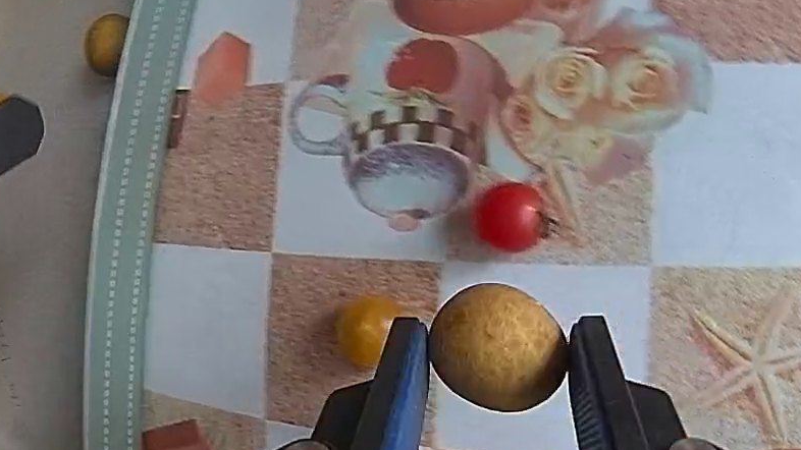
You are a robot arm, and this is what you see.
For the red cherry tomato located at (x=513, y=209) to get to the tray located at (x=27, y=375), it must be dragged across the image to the left.
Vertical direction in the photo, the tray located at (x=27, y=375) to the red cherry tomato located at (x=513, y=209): up.
